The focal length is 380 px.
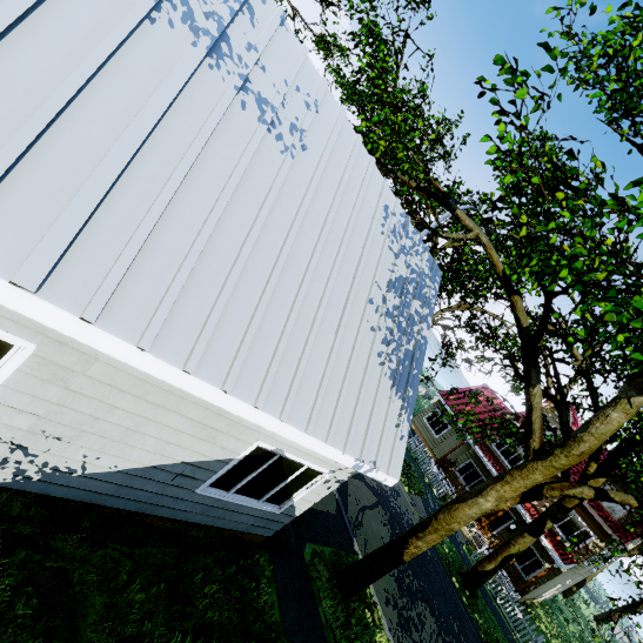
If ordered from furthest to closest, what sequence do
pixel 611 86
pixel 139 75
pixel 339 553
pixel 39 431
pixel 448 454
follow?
pixel 448 454
pixel 339 553
pixel 611 86
pixel 39 431
pixel 139 75

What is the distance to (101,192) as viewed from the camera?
333 centimetres

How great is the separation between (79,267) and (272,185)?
251 centimetres

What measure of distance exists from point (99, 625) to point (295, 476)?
3.21 meters

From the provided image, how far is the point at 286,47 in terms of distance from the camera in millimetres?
5271

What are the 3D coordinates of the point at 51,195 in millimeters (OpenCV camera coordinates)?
(-2112, -978, 3097)

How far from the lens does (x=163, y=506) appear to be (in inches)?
230

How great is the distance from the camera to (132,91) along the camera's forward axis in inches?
144

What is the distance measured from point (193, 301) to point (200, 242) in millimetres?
617

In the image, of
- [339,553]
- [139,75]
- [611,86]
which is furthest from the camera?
[339,553]

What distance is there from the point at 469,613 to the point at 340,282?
15.6 m

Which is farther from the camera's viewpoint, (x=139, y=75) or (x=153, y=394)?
(x=153, y=394)

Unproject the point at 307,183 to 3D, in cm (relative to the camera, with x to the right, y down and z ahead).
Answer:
(-19, -193, 542)

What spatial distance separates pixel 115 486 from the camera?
5.22 meters

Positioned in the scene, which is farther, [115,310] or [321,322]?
[321,322]

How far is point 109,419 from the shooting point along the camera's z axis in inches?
177

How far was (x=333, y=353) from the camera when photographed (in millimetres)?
5528

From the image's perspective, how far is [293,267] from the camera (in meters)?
5.09

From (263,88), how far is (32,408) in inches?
180

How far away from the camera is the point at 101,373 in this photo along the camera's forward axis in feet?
13.4

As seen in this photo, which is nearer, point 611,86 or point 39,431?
point 39,431

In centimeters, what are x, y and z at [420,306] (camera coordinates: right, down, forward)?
(211, -31, 790)

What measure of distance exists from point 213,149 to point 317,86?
245cm
